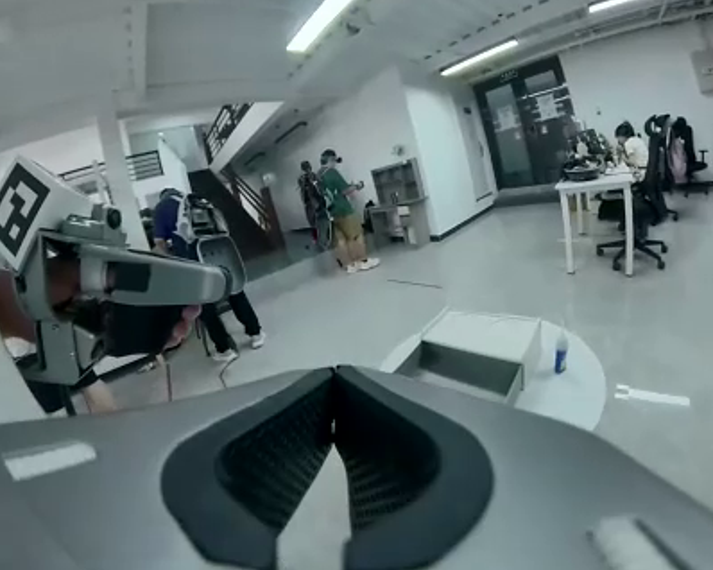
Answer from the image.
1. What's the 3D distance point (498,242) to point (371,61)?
about 3.10 meters
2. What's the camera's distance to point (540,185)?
about 4.35 meters
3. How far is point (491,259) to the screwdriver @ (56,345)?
not in the image
